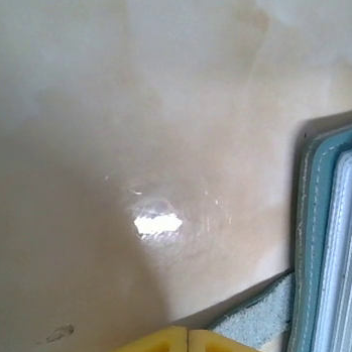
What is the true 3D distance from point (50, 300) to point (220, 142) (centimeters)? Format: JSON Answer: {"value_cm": 4.7}
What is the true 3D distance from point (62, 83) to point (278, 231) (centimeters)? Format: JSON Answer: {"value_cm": 6.8}
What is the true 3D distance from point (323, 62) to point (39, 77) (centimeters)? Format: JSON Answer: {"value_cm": 6.5}
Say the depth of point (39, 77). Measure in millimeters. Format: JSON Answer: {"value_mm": 63}
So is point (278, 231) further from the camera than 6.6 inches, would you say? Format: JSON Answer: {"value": false}
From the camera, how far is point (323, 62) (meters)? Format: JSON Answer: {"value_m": 0.094}
